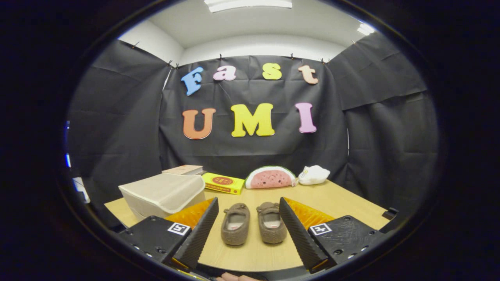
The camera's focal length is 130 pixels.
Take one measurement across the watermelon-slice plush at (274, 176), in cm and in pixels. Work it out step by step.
Physical size ≈ 29.0 cm
Edge pixels: (246, 178), (295, 176)
Apparent size = sqrt((295 - 246)^2 + (178 - 176)^2) = 49 px
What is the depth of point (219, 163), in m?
1.034
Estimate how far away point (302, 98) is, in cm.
104.5
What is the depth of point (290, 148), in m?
1.018
